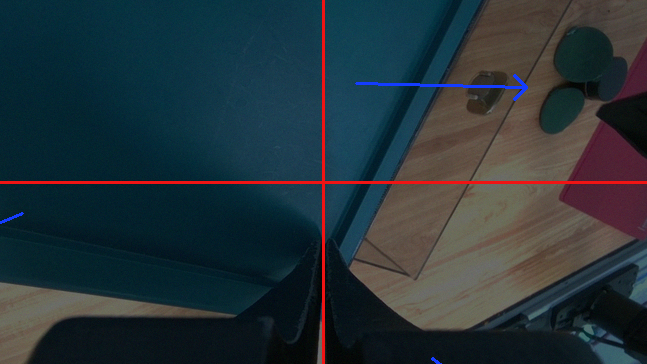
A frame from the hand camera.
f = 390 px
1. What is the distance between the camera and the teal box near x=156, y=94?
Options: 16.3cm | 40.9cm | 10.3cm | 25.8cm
10.3cm
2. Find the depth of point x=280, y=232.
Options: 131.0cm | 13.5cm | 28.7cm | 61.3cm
13.5cm
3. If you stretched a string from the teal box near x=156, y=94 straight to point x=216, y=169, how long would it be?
2.7cm.
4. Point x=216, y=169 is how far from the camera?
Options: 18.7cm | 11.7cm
11.7cm
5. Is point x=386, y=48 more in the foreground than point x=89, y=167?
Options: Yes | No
No
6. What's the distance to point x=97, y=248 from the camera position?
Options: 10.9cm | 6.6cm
10.9cm
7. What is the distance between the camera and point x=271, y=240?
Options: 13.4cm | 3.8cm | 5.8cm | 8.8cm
13.4cm
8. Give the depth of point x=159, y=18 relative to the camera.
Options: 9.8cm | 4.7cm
9.8cm
